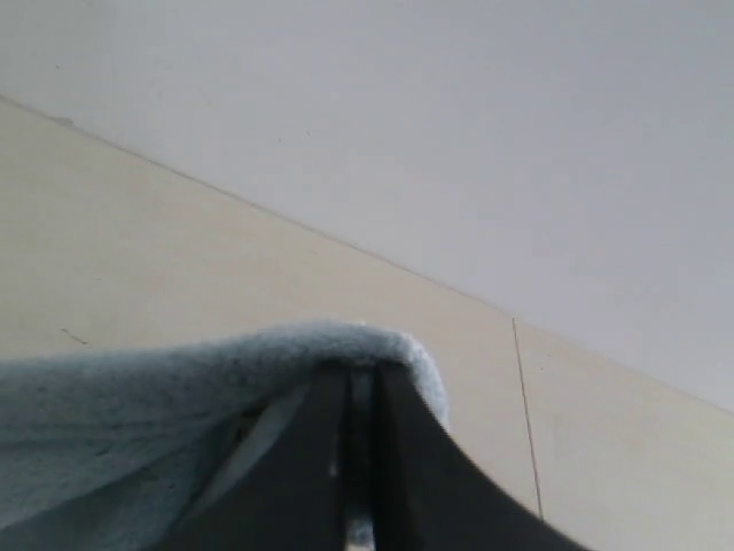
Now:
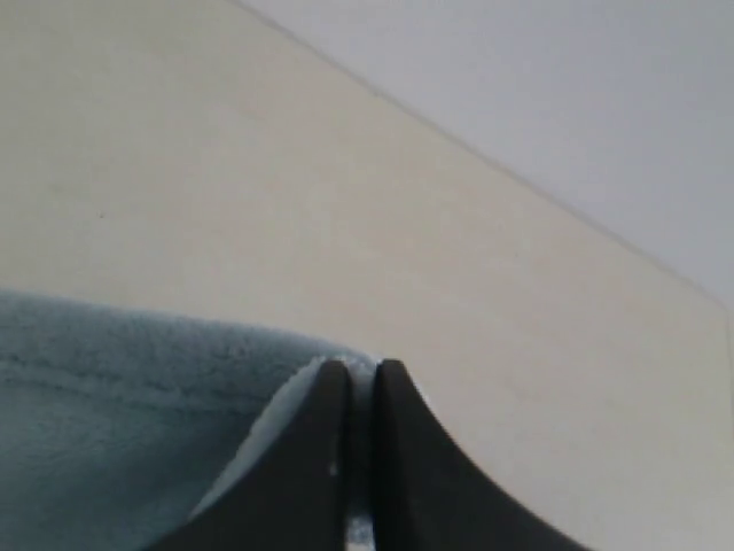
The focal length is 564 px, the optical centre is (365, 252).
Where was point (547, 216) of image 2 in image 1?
[379, 268]
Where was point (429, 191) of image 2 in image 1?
[297, 258]
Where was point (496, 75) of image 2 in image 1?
[323, 186]
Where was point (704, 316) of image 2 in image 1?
[496, 322]
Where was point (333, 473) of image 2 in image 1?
on the gripper
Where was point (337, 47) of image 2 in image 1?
[230, 182]
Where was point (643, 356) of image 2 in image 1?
[450, 346]
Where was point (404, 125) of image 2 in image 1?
[278, 222]
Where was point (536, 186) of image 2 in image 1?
[368, 251]
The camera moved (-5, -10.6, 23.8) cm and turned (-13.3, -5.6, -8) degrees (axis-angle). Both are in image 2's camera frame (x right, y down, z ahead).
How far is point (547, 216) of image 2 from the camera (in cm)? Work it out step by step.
Same point in image 1: (379, 268)
Lens distortion: small
Corrected for the turn = (379, 268) rotated by (13.3, 5.6, 8) degrees = (442, 141)
Parallax in x = 442 - 547 = -105 px
Pixels from centre = 442 - 365 = 77 px
Depth = (focal length × move right - pixels from centre × move ahead) / parallax = (564 × (-5) - 77 × 23.8) / (-105) = (-2820 - 1832.6) / (-105) = -4652.6 / (-105) = 44.3 cm
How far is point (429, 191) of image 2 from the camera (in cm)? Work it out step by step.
Same point in image 1: (297, 258)
Lens distortion: small
Corrected for the turn = (297, 258) rotated by (13.3, 5.6, 8) degrees = (361, 120)
Parallax in y = 120 - 191 = -71 px
Pixels from centre = 120 - 252 = -132 px
Depth = (focal length × move down - pixels from centre × move ahead) / parallax = (564 × (-10.6) - (-132) × 23.8) / (-71) = (-5978.4 - (-3141.6)) / (-71) = -2836.8 / (-71) = 40.0 cm
